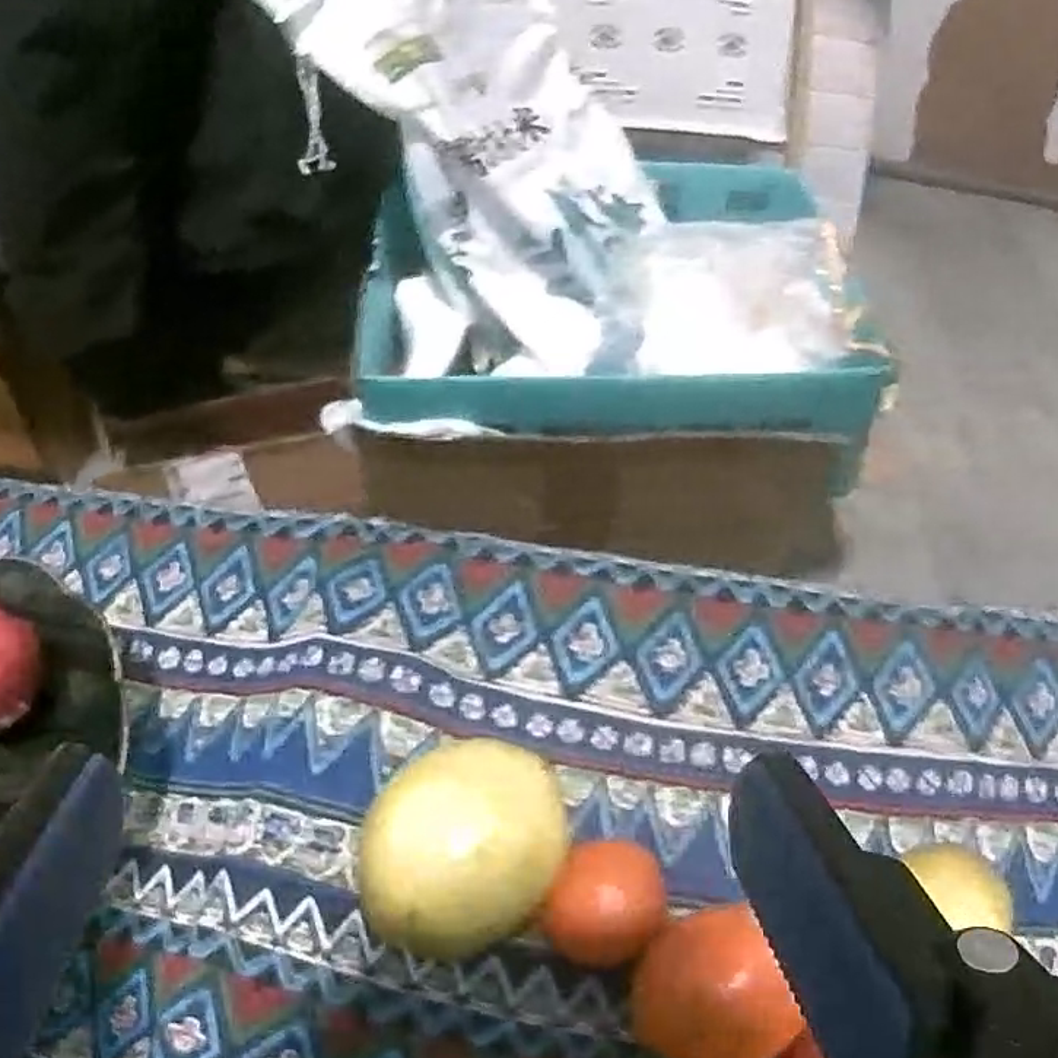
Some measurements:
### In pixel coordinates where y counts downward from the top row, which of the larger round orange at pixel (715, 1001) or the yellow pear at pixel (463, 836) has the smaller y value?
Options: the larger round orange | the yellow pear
the yellow pear

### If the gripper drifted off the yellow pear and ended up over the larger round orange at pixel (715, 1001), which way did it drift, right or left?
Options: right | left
right

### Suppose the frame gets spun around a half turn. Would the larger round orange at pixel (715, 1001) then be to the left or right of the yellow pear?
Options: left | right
left

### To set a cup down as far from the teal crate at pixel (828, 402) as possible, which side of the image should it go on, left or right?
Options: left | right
left

